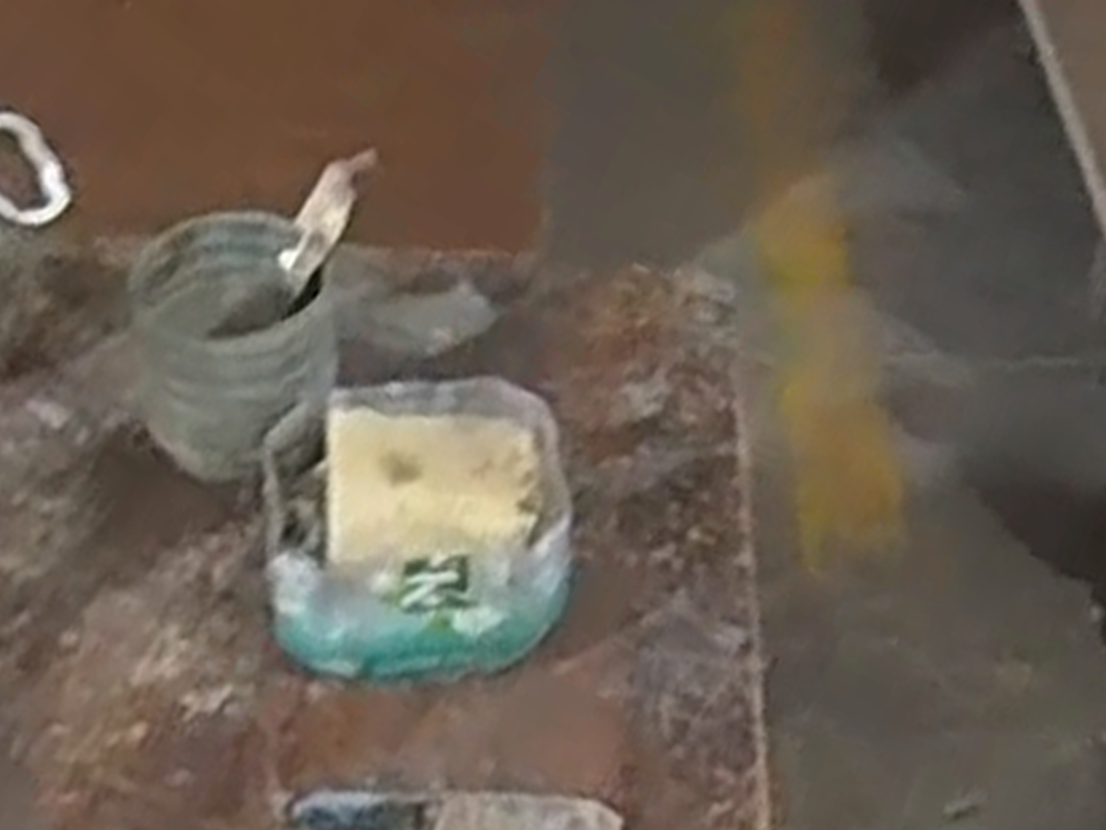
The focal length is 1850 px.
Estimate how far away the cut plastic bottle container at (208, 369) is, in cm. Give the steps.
Endpoints: (232, 210), (232, 482)
Real span ≈ 10.2 cm
Apparent span = 482 − 210 = 272 px
Depth = focal length × real span / apparent span = 1850 × 10.2 / 272 = 69.4 cm
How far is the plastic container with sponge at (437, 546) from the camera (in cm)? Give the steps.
Endpoints: (263, 528), (572, 528)
Real span ≈ 10.5 cm
Apparent span = 572 − 263 = 309 px
Depth = focal length × real span / apparent span = 1850 × 10.5 / 309 = 62.9 cm
